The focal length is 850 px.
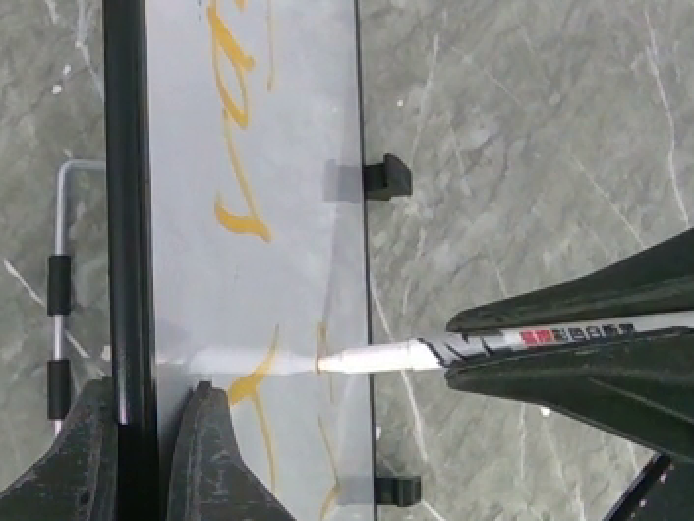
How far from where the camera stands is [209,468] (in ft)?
0.325

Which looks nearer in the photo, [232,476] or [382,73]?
[232,476]

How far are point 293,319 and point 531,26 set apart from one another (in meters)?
0.342

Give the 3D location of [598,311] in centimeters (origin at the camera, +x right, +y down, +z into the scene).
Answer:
(6.7, 1.4, 24.6)

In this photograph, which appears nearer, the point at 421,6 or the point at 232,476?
the point at 232,476

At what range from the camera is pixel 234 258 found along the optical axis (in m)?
0.171

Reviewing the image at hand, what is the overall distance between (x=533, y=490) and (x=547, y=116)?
20.7 centimetres

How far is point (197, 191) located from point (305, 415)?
9.8 cm

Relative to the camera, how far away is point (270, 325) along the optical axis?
0.635 ft

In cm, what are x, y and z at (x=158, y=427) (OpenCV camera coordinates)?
(-2.6, 2.3, 11.5)

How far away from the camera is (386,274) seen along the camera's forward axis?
17.51 inches

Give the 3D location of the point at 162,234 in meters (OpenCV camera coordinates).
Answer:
(-0.029, -0.004, 0.132)

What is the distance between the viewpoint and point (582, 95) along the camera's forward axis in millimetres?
521

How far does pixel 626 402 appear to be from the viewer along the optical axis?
25.8 centimetres

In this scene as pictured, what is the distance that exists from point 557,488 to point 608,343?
10.51 inches

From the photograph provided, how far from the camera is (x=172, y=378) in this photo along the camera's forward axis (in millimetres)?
128

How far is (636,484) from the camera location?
51.3 centimetres

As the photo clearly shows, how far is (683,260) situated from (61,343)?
9.70 inches

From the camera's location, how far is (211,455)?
0.104 m

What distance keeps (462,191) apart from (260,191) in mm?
290
